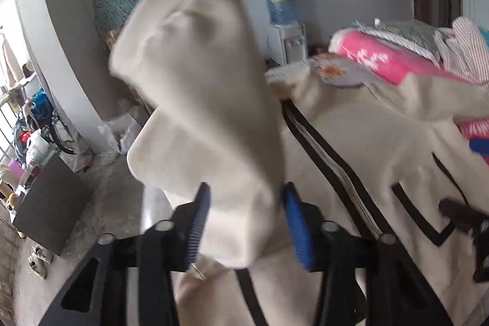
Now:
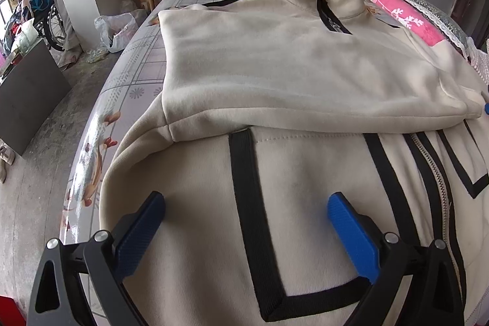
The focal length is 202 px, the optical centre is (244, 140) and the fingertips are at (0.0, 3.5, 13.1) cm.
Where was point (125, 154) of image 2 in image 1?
[180, 296]
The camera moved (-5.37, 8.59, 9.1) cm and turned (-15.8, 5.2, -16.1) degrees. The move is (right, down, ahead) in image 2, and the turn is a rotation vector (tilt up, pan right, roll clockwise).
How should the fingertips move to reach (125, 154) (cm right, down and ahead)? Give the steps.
Same point in image 1: (180, 296)
Lens distortion: too large to triangulate
Depth by eye ≈ 10.8 cm
Right of the camera ≈ -7.3 cm
Down from the camera ≈ 0.9 cm
Offset = (right, down, depth) − fingertips = (-7.3, 0.9, 10.8) − (0.0, 3.5, 13.1) = (-7.3, -2.6, -2.3) cm
Between the fingers? no
